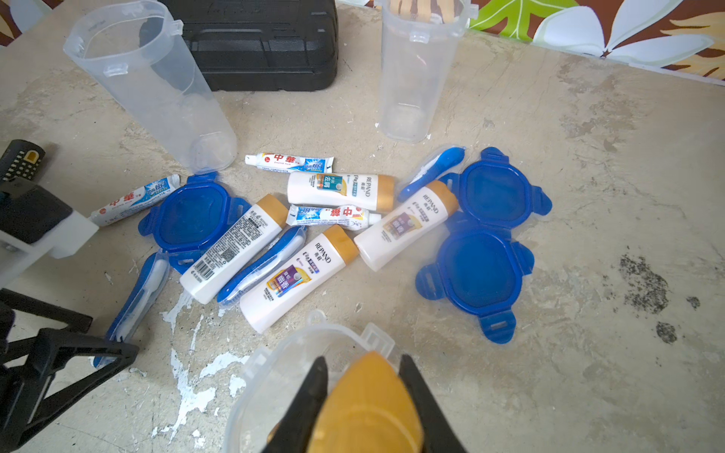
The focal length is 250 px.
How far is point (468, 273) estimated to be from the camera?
10.32 inches

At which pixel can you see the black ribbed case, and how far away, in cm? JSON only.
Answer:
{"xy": [258, 39], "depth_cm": 31.5}

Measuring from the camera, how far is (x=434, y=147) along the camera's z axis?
0.333 metres

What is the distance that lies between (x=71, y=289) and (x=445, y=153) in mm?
434

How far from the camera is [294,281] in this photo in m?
0.243

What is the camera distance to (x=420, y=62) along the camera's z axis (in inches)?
9.11

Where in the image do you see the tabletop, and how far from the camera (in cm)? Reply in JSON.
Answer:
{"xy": [588, 176], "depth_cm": 31.5}

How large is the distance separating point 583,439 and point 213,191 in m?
0.427

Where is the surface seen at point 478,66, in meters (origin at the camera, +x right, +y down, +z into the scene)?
(0.181, -0.228, 0.391)

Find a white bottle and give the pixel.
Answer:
(366, 403)

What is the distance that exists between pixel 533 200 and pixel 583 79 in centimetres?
23.4

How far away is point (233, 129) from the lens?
346 mm

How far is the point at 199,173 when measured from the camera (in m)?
0.313

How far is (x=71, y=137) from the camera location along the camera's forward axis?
34.3cm

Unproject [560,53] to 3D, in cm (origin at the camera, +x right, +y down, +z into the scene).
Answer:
(31.7, -25.4, 40.2)

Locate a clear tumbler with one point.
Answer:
(271,376)

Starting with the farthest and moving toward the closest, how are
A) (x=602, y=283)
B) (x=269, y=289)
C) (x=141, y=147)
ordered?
1. (x=141, y=147)
2. (x=602, y=283)
3. (x=269, y=289)

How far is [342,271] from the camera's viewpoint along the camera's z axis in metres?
0.272

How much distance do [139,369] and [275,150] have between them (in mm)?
256

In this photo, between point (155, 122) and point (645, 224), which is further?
point (645, 224)

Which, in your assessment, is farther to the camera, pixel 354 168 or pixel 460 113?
pixel 460 113
